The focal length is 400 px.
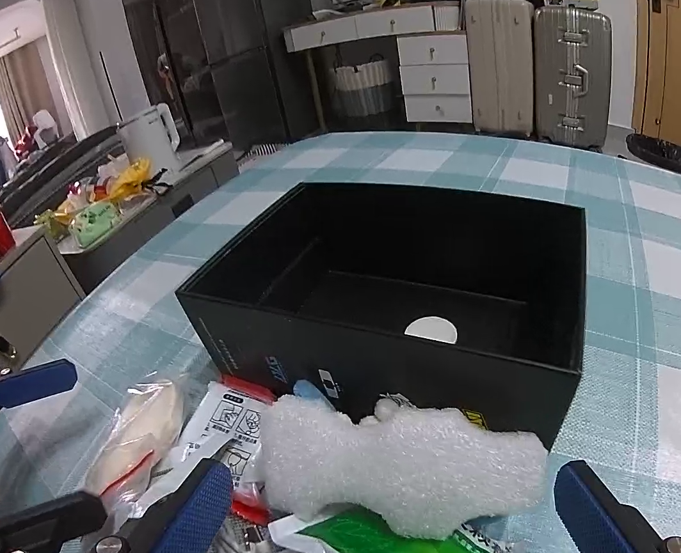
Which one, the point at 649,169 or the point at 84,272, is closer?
the point at 649,169

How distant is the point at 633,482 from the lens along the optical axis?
0.393 ft

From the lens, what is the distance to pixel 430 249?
23.5 centimetres

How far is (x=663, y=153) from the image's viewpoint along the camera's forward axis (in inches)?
35.74

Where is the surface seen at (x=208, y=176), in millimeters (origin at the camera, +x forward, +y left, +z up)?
(1078, 385, 302)

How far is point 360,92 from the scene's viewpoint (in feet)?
6.256

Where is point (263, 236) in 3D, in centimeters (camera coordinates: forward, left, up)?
(22.6, 4.5, 2.4)

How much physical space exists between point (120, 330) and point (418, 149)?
0.400 m

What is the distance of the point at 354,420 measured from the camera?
17.4cm

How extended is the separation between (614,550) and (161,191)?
3.466ft

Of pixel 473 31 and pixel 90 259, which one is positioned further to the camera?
pixel 473 31

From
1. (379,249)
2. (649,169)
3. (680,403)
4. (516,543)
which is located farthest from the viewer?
(649,169)

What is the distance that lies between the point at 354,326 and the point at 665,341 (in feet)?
0.642

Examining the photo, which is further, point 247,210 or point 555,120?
point 555,120

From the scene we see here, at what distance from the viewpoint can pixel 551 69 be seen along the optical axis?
1.378 metres

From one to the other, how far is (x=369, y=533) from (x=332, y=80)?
219.9cm

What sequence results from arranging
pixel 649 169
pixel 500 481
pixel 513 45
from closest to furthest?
1. pixel 500 481
2. pixel 649 169
3. pixel 513 45

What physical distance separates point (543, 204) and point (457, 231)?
0.053m

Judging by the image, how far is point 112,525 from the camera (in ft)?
0.360

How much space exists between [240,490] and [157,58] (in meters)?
3.168

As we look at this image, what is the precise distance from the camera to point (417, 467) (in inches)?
4.01

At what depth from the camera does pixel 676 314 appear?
0.624 feet

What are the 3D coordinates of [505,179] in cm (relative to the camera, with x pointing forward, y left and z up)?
(38.1, -16.9, 10.9)
